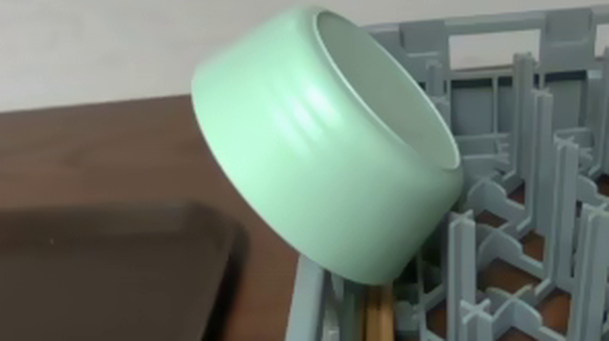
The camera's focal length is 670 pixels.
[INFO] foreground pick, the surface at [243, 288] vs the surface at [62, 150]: the surface at [243, 288]
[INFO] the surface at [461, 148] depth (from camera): 17.7 inches
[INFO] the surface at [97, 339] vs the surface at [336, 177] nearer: the surface at [336, 177]
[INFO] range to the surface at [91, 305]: 15.1 inches
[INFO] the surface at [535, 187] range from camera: 14.7 inches
